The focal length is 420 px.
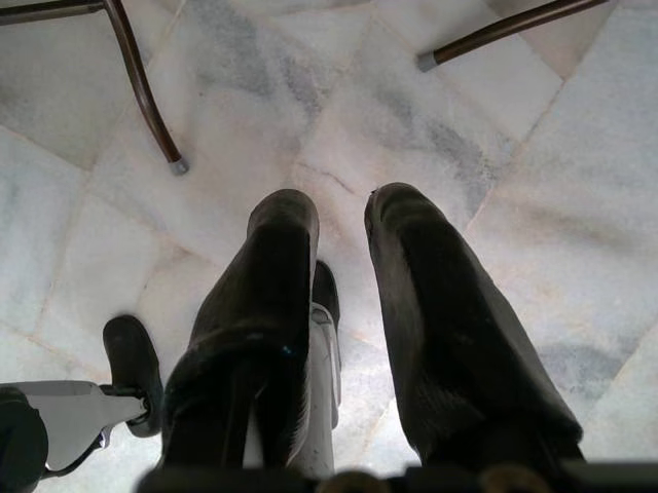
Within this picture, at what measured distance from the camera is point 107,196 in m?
0.664

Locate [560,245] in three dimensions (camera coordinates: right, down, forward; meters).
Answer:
(0.368, 0.001, 0.650)

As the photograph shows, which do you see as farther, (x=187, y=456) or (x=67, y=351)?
(x=67, y=351)

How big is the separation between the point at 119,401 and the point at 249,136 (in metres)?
0.417

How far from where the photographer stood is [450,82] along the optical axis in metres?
0.638

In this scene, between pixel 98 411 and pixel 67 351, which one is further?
pixel 67 351

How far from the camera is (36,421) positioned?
0.376 meters

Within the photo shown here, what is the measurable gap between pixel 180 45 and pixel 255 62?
118 millimetres

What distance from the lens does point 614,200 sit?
640mm

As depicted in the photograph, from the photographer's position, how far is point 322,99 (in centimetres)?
64.7

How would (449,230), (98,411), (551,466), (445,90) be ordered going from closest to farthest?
(551,466)
(449,230)
(98,411)
(445,90)

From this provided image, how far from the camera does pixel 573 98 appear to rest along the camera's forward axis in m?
0.633

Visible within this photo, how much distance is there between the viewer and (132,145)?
0.658 meters

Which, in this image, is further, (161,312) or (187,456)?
(161,312)

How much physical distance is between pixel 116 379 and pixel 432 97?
650 millimetres

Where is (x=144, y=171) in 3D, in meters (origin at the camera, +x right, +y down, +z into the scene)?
(-0.280, -0.116, 0.659)

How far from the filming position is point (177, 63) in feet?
2.137

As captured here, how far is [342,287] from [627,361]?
46.7cm

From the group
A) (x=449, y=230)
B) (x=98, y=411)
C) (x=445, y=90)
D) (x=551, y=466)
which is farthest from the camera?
(x=445, y=90)

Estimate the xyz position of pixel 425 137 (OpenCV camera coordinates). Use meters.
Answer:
(0.155, -0.165, 0.643)

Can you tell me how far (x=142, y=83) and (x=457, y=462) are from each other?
1.973 feet

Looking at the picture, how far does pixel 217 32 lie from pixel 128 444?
67.7 centimetres

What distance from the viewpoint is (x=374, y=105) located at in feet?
2.113
